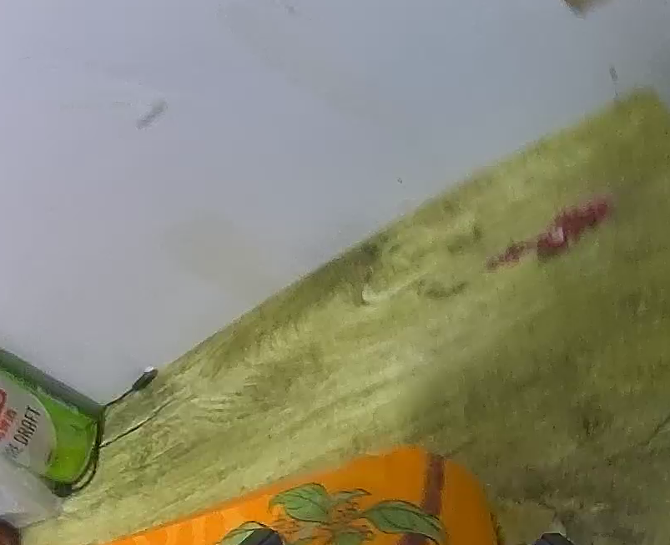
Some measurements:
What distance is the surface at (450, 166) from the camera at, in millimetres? 342
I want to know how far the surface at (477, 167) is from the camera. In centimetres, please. 34
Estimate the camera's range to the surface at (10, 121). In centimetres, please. 31
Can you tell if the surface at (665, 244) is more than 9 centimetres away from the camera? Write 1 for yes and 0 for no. 1
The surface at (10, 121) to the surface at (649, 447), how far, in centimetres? 35
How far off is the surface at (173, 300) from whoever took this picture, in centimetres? 41
